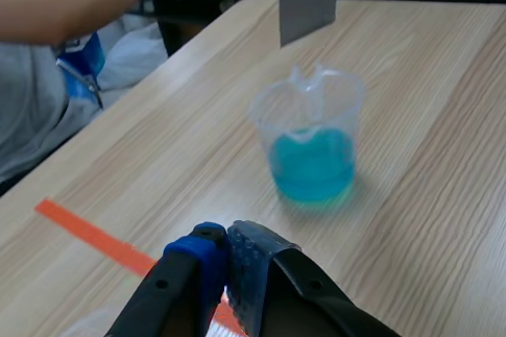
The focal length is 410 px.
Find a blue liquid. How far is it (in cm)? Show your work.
Pixel: (312, 170)
Edges: (273, 173), (354, 159)
Size in pixels = sqrt((354 - 273)^2 + (173 - 159)^2) = 82 px
Real size: about 6.9 cm
Depth = focal length * real size / size in pixels = 410 * 6.9 / 82 = 34.5 cm
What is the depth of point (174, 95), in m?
0.568
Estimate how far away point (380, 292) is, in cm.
30.6
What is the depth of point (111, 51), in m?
2.149
